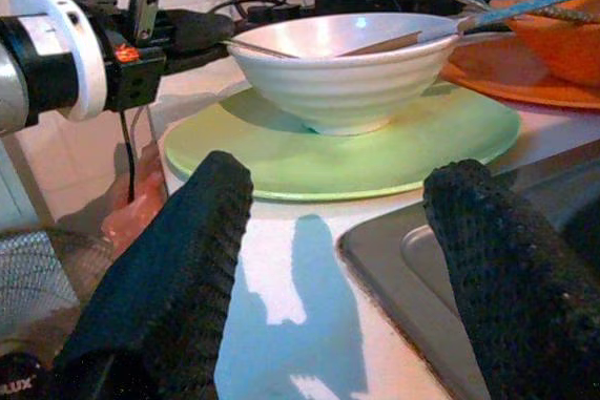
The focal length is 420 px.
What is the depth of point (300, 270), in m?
0.185
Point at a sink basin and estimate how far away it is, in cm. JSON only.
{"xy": [393, 253], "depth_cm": 18.5}
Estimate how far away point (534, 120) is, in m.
0.296
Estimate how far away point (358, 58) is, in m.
0.215
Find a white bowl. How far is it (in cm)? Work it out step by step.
Position in the image: (342, 96)
Edge pixels: (249, 82), (441, 66)
Size in the image = √((441 - 249)² + (82 - 66)²) = 193 px
Real size ≈ 11.5 cm
Distance = focal length · real size / size in the image = 420 · 11.5 / 193 = 25.0 cm
